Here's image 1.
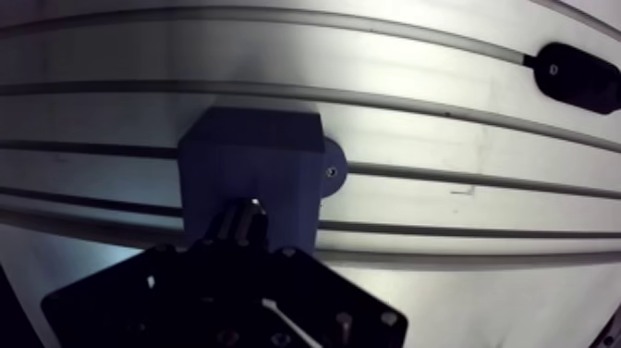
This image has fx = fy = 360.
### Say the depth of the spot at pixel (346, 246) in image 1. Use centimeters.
28.3 centimetres

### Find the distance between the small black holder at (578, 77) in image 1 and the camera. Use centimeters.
19.6 centimetres

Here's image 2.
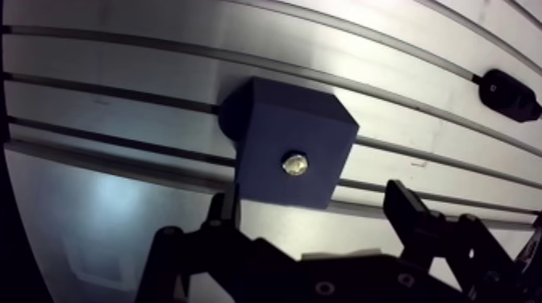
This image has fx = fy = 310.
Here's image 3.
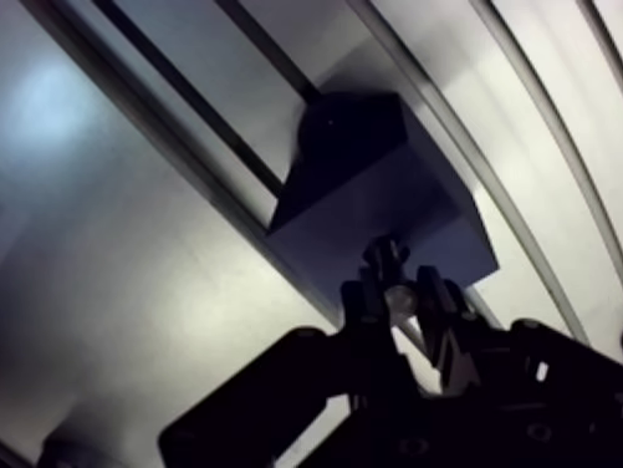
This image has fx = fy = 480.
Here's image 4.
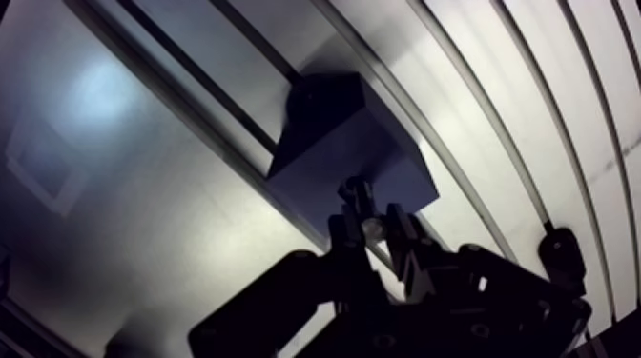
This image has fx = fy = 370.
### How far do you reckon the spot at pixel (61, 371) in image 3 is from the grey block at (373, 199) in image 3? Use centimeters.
33.7 centimetres

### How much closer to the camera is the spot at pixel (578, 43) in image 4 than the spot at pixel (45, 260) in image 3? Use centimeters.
8.9 centimetres

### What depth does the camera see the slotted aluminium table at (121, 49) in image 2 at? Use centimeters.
23.7 centimetres

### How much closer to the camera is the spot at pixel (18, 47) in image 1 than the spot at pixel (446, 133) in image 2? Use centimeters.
9.1 centimetres

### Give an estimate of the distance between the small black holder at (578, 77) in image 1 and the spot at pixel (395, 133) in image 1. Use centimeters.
15.2 centimetres

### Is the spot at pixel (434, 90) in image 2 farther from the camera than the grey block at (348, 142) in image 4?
Yes

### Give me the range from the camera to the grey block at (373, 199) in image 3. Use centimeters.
18.7 centimetres

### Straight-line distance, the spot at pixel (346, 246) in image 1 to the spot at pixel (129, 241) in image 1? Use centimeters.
18.2 centimetres

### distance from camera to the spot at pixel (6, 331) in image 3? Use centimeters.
35.2 centimetres

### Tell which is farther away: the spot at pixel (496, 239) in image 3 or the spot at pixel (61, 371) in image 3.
The spot at pixel (61, 371) in image 3

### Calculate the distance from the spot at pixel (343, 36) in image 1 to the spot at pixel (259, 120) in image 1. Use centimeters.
7.6 centimetres

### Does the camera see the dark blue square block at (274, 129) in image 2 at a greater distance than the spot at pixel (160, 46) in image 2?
No

